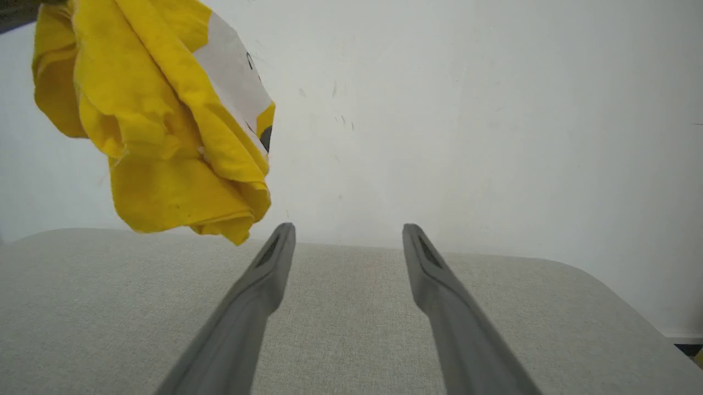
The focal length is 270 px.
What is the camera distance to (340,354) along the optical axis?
0.849ft

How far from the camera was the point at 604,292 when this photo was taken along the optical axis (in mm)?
377

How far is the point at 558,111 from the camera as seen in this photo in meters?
0.487

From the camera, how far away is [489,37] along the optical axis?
0.457 metres

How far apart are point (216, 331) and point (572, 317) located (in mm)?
413

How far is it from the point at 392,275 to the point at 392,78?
0.352 metres

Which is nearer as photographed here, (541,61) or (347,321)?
(347,321)

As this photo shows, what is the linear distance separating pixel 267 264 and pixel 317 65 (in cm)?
49.9

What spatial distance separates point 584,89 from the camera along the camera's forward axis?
46.7 centimetres

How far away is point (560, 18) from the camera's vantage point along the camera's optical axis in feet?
1.421

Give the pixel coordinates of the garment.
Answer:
(153,126)

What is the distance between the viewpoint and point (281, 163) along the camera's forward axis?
592 millimetres

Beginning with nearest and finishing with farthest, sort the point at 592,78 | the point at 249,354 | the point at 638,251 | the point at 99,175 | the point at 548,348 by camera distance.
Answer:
the point at 249,354 → the point at 548,348 → the point at 592,78 → the point at 638,251 → the point at 99,175

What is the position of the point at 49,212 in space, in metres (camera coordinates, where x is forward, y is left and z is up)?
(0.736, 0.855, -0.045)

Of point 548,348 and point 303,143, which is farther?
point 303,143

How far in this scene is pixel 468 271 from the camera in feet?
1.336

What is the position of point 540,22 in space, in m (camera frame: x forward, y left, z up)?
(0.440, -0.324, 0.293)

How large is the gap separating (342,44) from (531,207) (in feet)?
1.646
